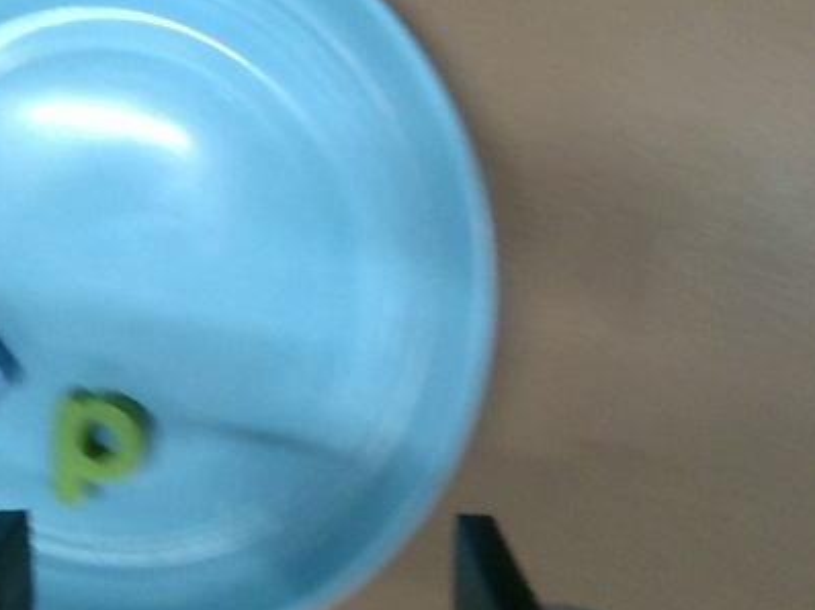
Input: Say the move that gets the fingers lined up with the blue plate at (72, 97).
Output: left by 4.6 centimeters; up by 10.1 centimeters
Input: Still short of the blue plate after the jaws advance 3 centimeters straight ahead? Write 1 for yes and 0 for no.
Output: 1
